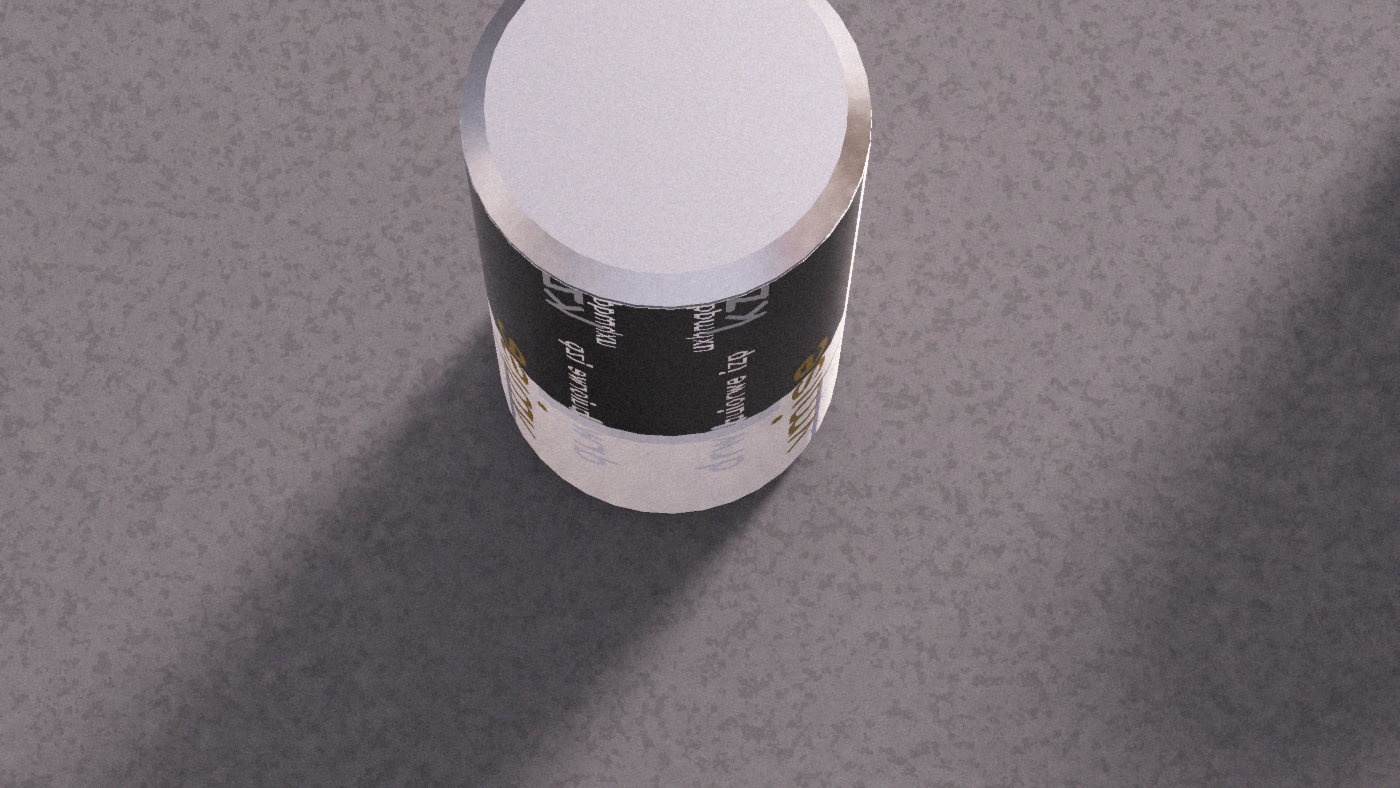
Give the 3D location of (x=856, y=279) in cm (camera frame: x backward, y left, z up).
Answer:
(-61.1, -3.1, 2.3)

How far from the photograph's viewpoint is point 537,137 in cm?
48.7

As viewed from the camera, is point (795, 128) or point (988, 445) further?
point (988, 445)

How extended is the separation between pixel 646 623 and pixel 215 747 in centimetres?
8.5

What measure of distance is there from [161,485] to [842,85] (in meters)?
0.178

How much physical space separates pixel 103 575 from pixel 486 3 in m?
0.141

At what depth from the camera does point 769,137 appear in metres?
0.488

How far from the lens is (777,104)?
0.490 metres

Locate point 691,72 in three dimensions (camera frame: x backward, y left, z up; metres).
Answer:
(-0.491, 0.001, 0.051)

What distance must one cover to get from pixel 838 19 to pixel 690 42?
25 millimetres

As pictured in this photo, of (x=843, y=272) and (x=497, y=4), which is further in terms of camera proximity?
(x=497, y=4)

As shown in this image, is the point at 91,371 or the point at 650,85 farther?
the point at 91,371

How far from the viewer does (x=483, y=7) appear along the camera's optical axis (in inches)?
24.78

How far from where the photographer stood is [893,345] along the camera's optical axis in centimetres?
60.6

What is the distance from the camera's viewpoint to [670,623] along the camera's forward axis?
0.588m

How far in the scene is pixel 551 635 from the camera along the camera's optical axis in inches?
23.10

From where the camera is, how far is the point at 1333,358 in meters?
0.606
